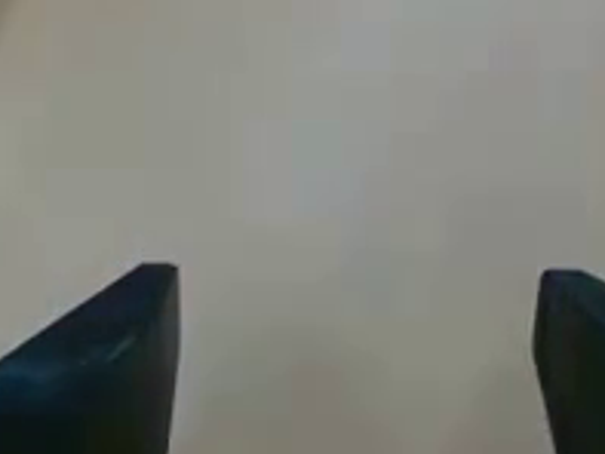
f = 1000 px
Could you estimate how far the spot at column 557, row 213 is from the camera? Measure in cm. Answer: 14.2 cm.
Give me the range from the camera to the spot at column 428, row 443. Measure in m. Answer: 0.140 m.
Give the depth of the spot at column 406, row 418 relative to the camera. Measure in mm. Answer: 141 mm.
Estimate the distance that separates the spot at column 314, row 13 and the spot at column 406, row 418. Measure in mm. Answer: 61 mm.
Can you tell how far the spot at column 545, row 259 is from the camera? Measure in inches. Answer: 5.6 in.
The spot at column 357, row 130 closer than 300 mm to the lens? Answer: Yes.
